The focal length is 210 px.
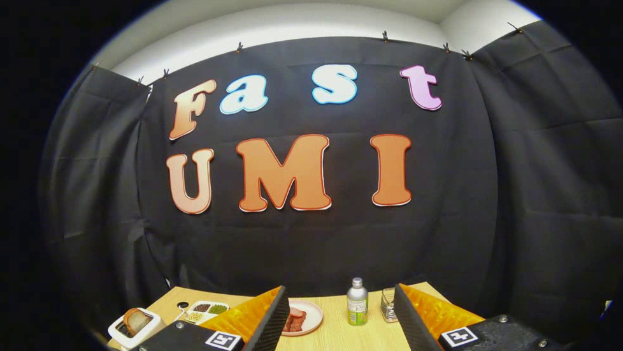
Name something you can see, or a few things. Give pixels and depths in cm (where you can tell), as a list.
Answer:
- white toaster (132, 328)
- small green-labelled bottle (357, 302): 45.6 cm
- small wire holder (388, 306)

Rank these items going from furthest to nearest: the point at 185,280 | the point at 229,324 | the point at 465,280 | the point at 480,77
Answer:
1. the point at 185,280
2. the point at 480,77
3. the point at 465,280
4. the point at 229,324

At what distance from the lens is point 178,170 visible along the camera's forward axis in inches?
35.00

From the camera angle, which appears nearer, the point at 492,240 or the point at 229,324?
the point at 229,324

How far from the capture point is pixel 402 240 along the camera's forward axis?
730 millimetres

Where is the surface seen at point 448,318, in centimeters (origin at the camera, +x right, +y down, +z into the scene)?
(6.9, 8.3, 6.6)

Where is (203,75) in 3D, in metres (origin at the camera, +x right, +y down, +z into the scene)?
(-0.624, -0.661, 0.933)

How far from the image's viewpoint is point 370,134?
785 mm

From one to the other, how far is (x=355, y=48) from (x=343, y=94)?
34.1 cm

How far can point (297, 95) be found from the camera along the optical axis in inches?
32.76

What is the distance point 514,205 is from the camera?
56.3 centimetres

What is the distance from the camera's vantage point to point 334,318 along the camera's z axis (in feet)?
1.714

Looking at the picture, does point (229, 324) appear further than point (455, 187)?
No

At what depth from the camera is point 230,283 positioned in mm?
822

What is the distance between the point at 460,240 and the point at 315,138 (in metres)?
0.790

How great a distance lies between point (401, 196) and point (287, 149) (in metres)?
0.488

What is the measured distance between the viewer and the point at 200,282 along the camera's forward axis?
35.46 inches

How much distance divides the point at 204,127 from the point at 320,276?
924mm
